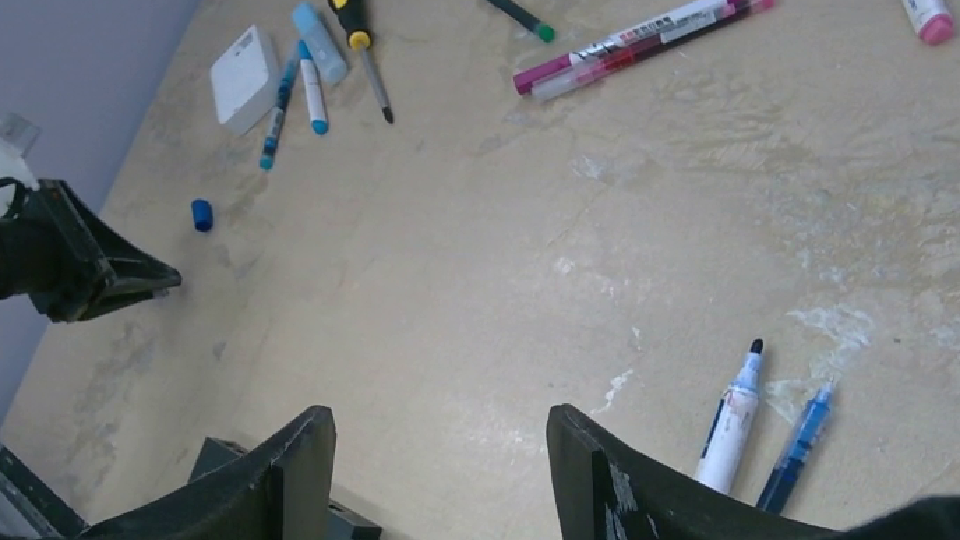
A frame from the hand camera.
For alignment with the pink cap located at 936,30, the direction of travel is right.
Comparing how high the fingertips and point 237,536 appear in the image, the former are higher.
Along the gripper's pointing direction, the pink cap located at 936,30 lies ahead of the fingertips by 0.195 meters.
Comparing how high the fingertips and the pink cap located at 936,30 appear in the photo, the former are lower.
